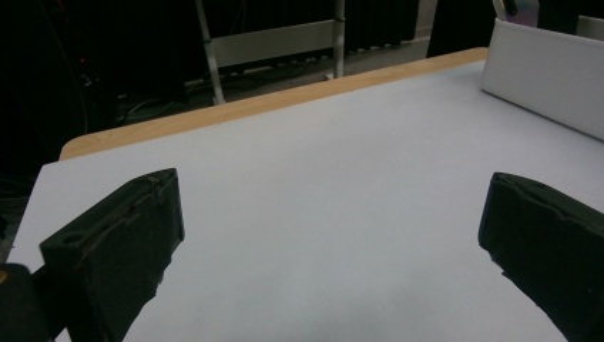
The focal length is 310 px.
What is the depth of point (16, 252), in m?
0.25
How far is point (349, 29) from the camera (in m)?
2.32
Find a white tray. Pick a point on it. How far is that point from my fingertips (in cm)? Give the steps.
Where the fingertips would meet: at (328, 192), depth ≈ 11.4 cm
White tray: at (542, 79), depth ≈ 36.4 cm
Forward = object depth - fingertip depth = 36.4 - 11.4 = 25.0 cm
Right of the fingertips ≈ 27.5 cm
Down from the fingertips ≈ -11.7 cm
Distance = √(forward² + right² + down²) = √(25.0² + 27.5² + (-11.7)²) = 39.0 cm
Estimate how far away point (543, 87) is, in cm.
36.6
